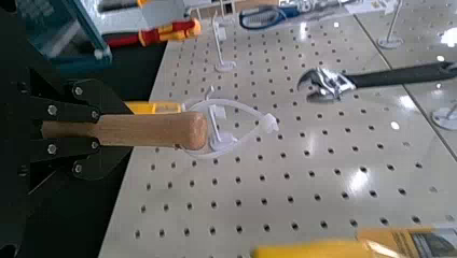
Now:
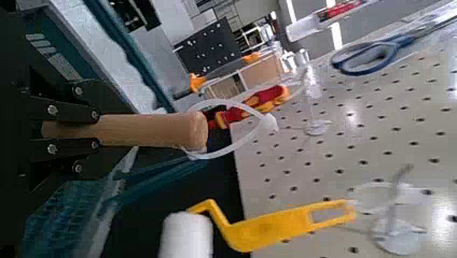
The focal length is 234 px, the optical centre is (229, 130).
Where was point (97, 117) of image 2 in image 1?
on the gripper
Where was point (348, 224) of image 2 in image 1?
hidden
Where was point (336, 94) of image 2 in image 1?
[254, 44]
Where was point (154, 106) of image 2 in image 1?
[99, 11]
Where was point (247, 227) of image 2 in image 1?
hidden
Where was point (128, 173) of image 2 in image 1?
[53, 59]
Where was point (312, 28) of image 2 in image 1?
out of view
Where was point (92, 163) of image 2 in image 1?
on the gripper
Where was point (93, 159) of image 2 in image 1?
on the gripper
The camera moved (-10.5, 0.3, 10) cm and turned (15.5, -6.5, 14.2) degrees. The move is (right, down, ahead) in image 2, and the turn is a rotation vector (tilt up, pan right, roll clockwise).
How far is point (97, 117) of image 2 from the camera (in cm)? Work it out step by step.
Same point in image 1: it moves with the camera, so can't triangulate
Depth ≈ 11.2 cm
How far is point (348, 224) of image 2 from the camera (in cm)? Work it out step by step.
Same point in image 1: hidden, so can't triangulate
Depth ≈ 23.1 cm
